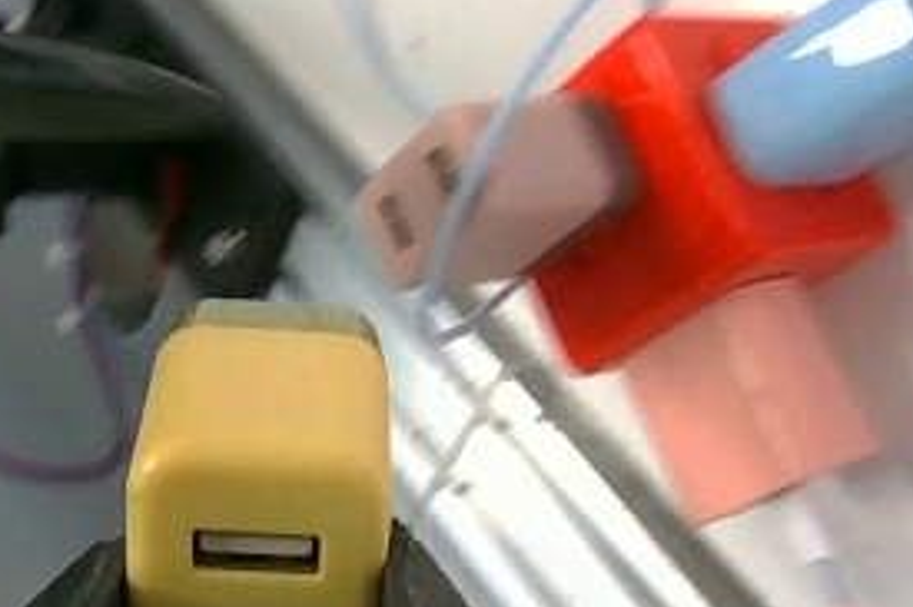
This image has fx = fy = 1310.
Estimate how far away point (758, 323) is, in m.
0.273
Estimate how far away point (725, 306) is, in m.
0.274
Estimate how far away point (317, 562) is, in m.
0.127
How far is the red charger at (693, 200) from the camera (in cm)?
27.7
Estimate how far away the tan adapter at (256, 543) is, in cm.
12.6
